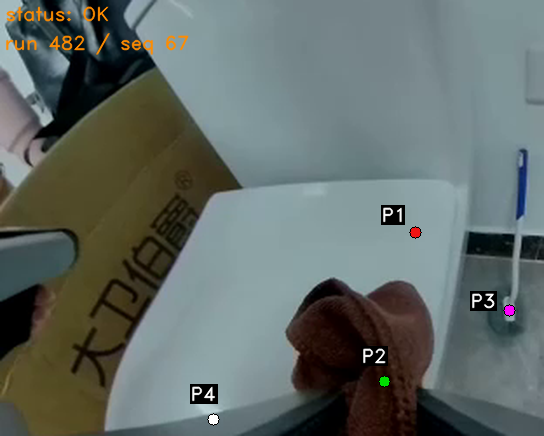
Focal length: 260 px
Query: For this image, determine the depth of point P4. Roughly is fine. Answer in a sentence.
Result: It's about 59 mm away.
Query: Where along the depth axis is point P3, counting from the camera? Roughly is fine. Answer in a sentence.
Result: Point P3 sits about 352 mm away.
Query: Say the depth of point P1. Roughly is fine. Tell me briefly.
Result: Somewhere near 186 mm.
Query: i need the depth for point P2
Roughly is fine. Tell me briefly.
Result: Close to 58 mm.
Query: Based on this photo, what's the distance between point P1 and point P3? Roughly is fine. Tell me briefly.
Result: Best guess: 420 mm.
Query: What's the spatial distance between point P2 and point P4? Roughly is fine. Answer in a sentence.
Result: They're about 46 mm apart.
